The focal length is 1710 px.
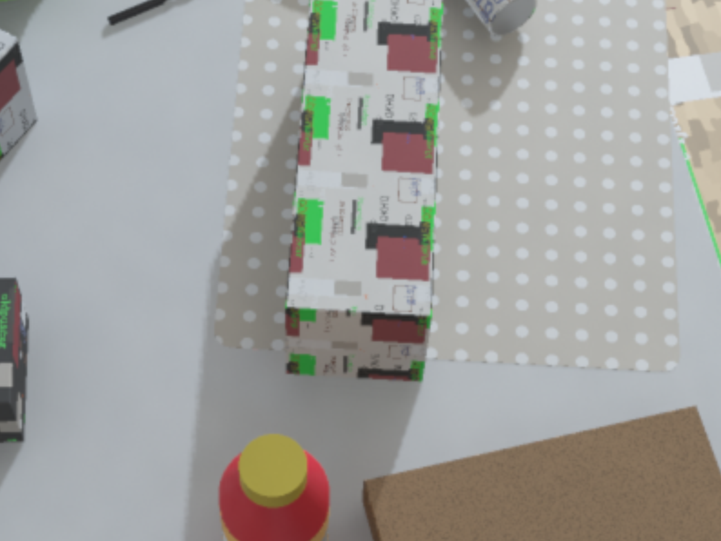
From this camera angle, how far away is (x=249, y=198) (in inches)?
37.15

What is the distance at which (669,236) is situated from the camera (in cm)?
94.1

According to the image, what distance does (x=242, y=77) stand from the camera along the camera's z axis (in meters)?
0.98

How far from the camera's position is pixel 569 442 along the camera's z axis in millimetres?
849

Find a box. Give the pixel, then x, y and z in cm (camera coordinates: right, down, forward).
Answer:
(365, 184), at (0.3, -4.3, 86.4)

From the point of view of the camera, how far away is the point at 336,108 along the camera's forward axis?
2.907 feet

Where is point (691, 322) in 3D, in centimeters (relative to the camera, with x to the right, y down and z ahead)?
(17.9, 2.8, 91.5)

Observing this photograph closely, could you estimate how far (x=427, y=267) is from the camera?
0.84m

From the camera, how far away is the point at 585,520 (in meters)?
0.83

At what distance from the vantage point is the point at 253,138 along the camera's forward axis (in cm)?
96.3
